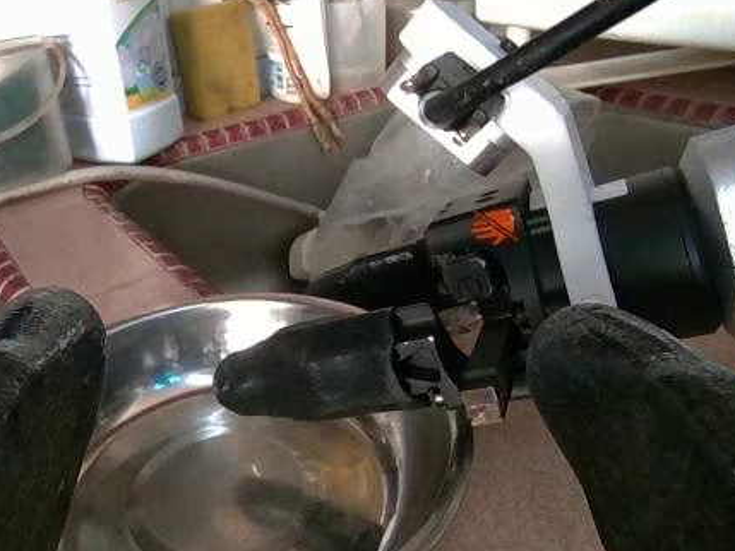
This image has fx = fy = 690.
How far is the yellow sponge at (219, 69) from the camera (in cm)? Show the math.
Actual size ≈ 8.7 cm
Edge pixels: (208, 6), (228, 112)
Apparent size = √((228 − 208)² + (112 − 6)²) = 108 px
Depth = focal length × actual size / apparent size = 690 × 8.7 / 108 = 55.6 cm
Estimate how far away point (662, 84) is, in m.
0.550
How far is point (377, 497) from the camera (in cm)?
20.0
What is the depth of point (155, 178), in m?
0.506
